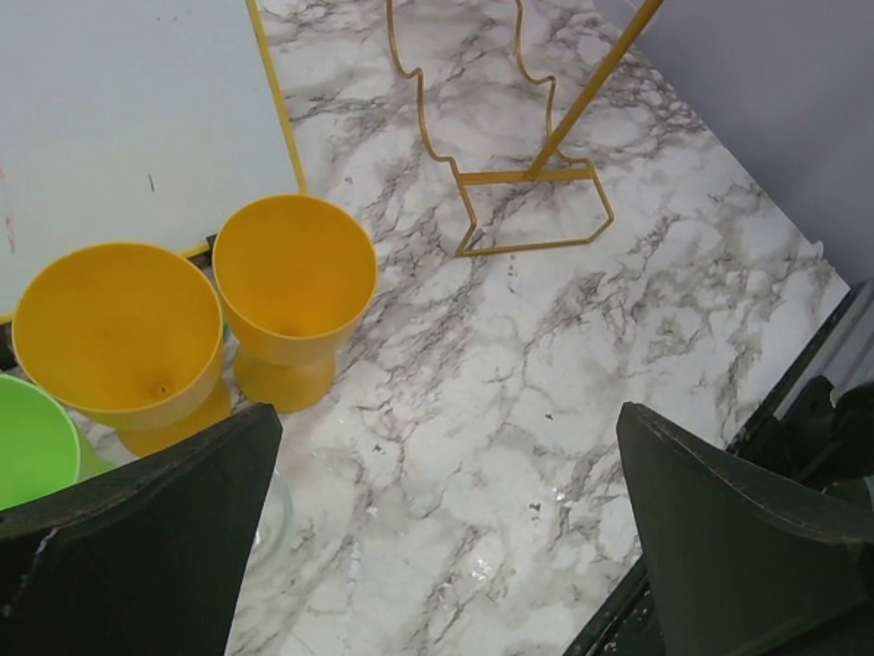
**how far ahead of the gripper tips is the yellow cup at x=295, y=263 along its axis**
0.184 m

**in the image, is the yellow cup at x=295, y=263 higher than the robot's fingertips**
Yes

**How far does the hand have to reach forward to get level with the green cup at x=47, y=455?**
0.065 m

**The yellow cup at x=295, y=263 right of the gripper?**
No

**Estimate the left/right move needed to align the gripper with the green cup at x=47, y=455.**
Left by 0.216 m

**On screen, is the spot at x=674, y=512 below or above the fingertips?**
Below

